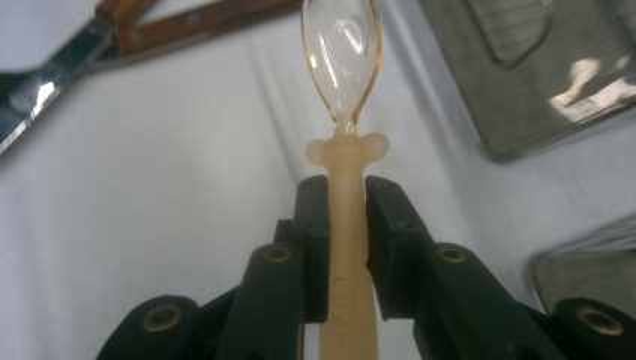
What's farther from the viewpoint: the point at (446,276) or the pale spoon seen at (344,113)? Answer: the pale spoon seen at (344,113)
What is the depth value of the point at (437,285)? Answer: 6.1 cm
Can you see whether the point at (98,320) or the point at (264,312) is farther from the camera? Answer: the point at (98,320)
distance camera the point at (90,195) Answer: 14.1 cm
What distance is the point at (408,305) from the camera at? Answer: 7.3 cm
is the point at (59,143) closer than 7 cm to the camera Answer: no
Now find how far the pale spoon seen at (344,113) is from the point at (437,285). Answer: 5.4 cm
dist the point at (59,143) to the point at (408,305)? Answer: 16.0 cm
